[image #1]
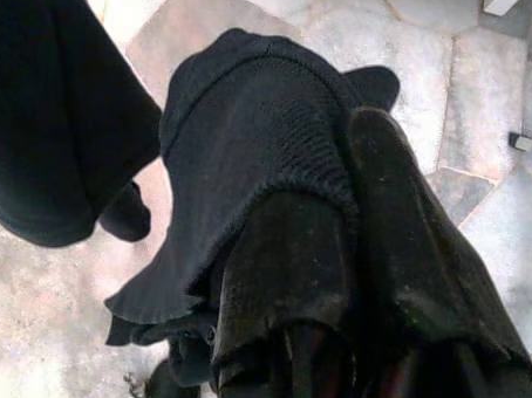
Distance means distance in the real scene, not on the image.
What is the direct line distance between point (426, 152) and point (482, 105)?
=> 14.0 cm
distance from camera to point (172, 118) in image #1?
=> 13.4 cm
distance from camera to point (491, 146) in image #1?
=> 77.8 cm
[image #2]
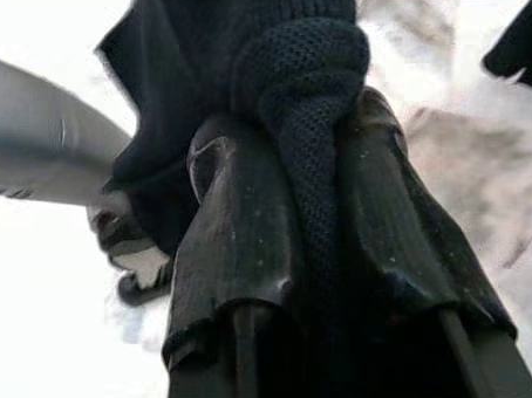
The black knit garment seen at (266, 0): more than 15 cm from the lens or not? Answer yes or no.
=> no
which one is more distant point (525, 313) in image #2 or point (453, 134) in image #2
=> point (453, 134) in image #2
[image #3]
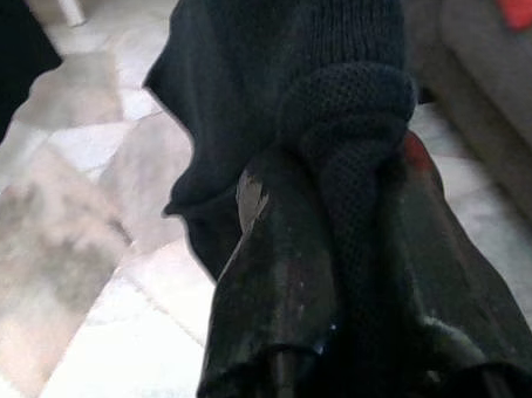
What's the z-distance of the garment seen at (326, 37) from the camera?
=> 7.3 cm
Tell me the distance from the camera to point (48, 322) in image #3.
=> 79.1 cm
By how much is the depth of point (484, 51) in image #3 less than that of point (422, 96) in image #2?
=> 34.1 cm
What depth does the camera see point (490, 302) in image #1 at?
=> 6.3 cm
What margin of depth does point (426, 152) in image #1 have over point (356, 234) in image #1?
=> 70.0 cm
